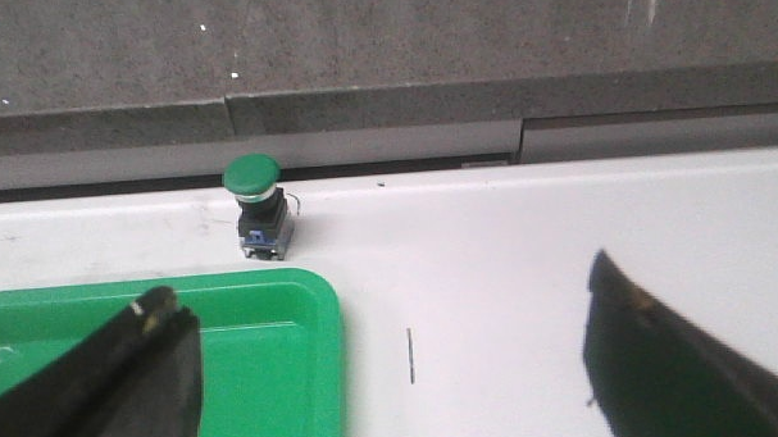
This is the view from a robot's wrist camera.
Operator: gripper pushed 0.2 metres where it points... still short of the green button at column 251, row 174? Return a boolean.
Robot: true
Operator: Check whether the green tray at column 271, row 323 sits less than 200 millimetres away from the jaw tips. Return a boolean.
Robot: false
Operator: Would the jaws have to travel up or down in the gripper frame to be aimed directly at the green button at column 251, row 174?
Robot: It's down.
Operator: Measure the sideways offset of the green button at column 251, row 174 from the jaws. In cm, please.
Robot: My estimate is 9 centimetres to the left.
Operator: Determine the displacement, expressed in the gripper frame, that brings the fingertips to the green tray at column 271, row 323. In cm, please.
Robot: The gripper should go 7 centimetres to the left, 18 centimetres down and 25 centimetres forward.
